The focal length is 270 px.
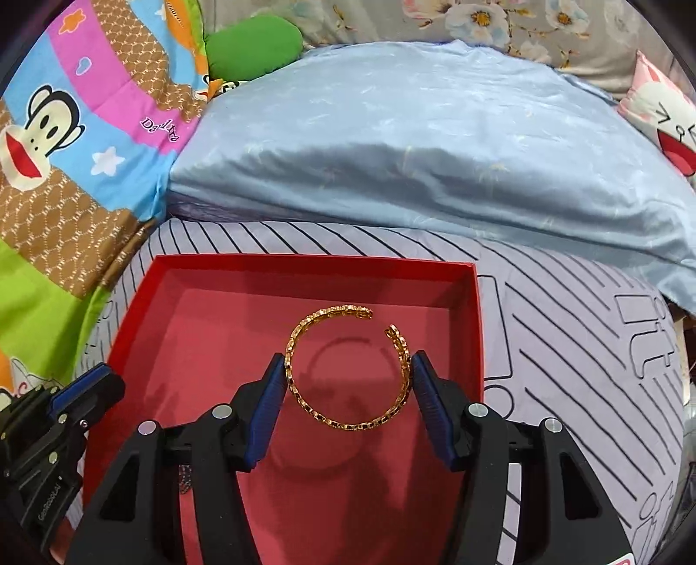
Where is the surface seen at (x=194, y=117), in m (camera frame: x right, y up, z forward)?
(-0.314, 0.356, 0.393)

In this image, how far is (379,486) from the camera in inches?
4.77

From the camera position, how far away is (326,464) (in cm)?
13.2

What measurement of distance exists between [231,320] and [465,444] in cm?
18.0

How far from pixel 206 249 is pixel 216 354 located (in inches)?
4.74

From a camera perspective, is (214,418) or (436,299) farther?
(436,299)

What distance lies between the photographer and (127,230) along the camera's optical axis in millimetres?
281

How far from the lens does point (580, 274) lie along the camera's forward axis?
166mm

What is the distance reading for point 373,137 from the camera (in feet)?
0.815

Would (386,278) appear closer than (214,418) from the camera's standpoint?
No

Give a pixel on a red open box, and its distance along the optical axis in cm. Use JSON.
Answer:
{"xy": [144, 287], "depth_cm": 17.2}

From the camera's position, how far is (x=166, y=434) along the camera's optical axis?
0.213 feet

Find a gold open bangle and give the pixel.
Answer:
(331,313)

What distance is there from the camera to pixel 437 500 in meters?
0.110

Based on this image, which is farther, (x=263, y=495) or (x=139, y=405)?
(x=139, y=405)

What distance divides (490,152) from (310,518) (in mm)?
334

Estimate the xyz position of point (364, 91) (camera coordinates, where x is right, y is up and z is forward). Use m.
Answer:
(0.024, 0.323, 0.344)

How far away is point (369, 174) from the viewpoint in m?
0.267

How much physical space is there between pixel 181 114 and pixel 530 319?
0.637m
